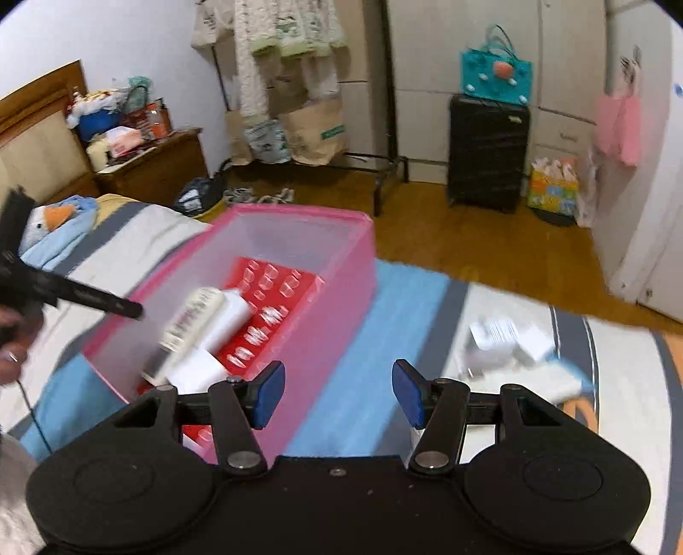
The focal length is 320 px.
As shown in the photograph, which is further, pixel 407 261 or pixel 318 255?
pixel 407 261

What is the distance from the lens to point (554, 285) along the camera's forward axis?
3.128ft

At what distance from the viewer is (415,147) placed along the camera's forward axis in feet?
4.737

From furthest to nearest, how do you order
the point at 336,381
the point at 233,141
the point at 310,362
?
the point at 233,141
the point at 336,381
the point at 310,362

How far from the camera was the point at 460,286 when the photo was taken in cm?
40.7

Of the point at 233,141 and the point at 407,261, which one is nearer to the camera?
the point at 407,261

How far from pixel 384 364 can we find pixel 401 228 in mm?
1053

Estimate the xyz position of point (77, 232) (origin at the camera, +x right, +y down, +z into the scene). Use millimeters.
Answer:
(-748, -181, 672)

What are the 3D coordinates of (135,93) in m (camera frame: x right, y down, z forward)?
(-0.870, -0.866, 0.946)

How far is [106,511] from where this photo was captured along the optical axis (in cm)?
3.4

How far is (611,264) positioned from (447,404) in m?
1.329

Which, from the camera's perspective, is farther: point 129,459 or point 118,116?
point 118,116

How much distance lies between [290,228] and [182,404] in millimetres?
340

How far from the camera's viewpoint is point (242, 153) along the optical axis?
1565 mm

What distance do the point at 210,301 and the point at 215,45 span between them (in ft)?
5.565

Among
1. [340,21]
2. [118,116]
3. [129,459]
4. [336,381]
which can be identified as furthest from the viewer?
[340,21]

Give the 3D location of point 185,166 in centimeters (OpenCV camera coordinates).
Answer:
(-62.7, -52.8, 111.7)

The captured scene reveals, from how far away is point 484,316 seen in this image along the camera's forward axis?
35.7 cm

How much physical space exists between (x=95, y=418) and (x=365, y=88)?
170.0 cm

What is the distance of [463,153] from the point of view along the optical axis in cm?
119.3

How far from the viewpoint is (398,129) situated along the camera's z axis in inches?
55.45

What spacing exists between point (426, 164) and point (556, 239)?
2.443ft

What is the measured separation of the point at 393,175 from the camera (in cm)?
159.7
